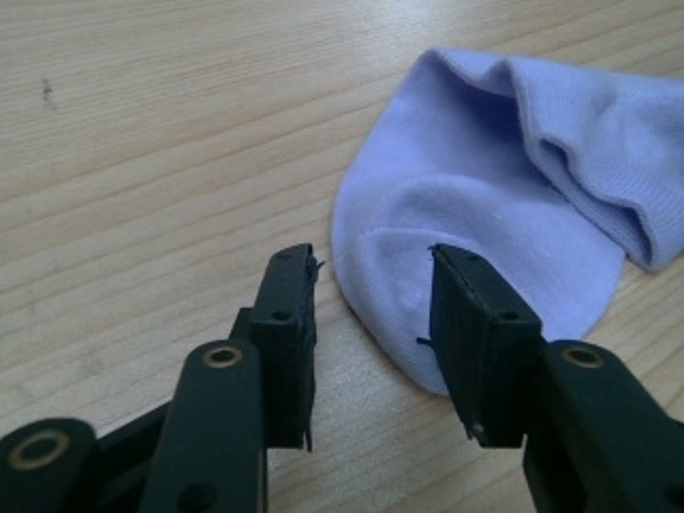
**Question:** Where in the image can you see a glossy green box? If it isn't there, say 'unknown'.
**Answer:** unknown

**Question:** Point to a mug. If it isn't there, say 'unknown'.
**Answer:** unknown

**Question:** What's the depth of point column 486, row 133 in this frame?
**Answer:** In camera coordinates, point column 486, row 133 has a depth of 13.7 cm.

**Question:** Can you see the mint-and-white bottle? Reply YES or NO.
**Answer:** NO.

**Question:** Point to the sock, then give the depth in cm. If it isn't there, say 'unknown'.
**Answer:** column 503, row 201, 11.1 cm

